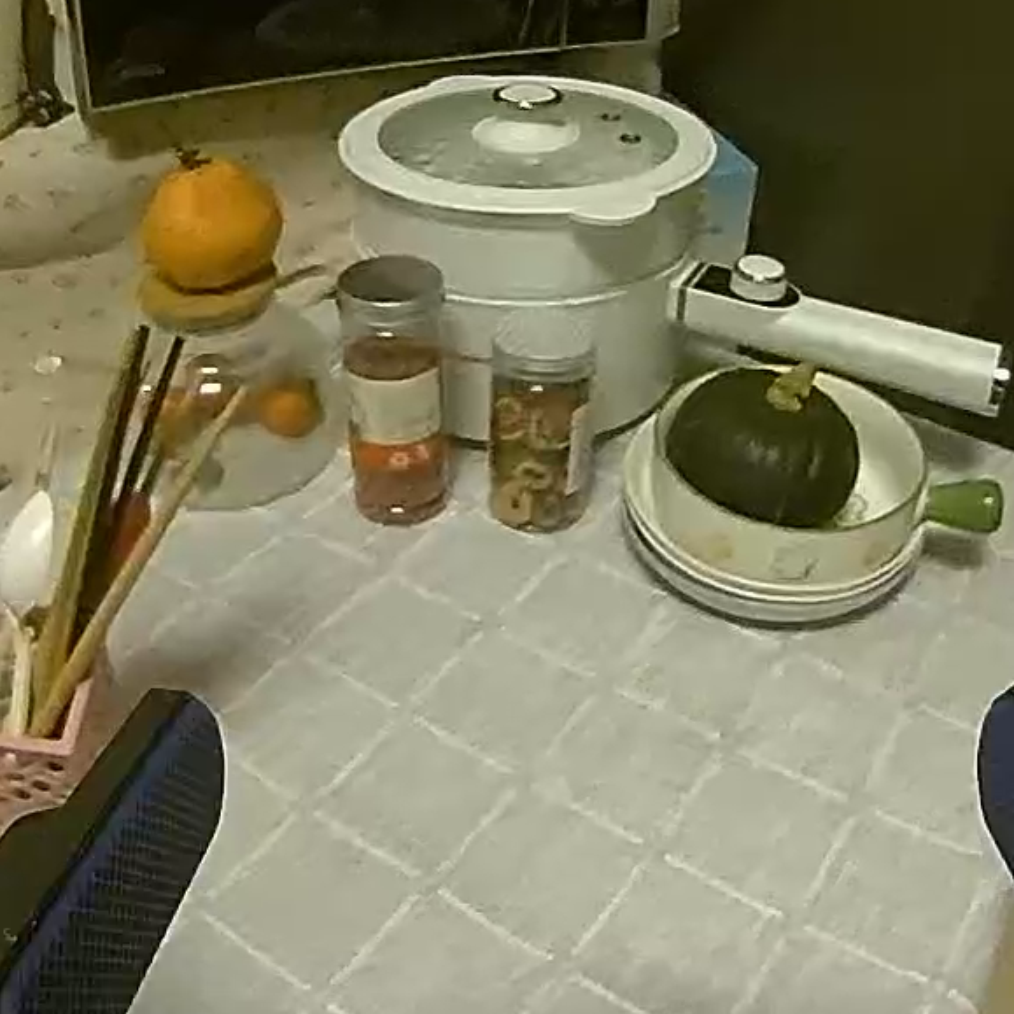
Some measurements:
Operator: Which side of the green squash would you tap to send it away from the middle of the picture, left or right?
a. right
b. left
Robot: b
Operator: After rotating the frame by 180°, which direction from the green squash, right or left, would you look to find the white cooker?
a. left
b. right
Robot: b
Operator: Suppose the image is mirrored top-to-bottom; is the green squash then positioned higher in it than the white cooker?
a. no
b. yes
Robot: b
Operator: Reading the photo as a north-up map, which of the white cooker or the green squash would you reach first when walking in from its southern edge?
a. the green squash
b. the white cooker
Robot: a
